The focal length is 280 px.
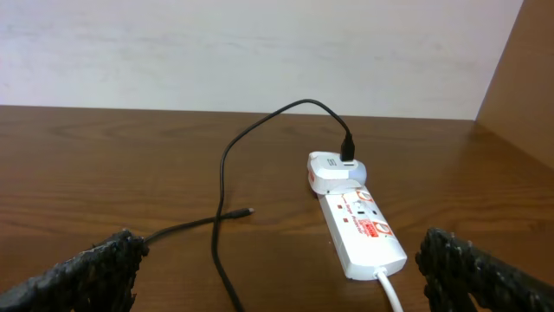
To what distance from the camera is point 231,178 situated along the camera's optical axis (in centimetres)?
40.5

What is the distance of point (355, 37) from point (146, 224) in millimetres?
499

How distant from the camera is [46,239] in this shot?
0.29 metres

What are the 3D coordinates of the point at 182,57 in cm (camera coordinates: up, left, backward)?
(18.7, 17.8, -54.1)

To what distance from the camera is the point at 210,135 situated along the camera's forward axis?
1.657ft

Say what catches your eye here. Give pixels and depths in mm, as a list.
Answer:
- socket [363, 229]: 291 mm

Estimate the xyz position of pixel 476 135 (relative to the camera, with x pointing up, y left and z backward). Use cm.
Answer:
(4.0, -43.2, -59.5)

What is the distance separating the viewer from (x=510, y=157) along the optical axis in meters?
0.52

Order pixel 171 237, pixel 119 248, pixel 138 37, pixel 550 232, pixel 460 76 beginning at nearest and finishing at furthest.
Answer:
pixel 119 248 → pixel 171 237 → pixel 550 232 → pixel 138 37 → pixel 460 76

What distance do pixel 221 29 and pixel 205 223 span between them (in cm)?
37.1

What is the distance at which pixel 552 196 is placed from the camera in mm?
423

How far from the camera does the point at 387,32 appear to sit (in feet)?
1.83

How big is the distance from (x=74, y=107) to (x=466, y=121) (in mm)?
871

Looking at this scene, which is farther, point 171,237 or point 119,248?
point 171,237

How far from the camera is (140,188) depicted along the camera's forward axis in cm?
37.3

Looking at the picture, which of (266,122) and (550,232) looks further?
(266,122)

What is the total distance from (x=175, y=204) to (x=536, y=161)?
0.63 meters

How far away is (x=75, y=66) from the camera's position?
531mm
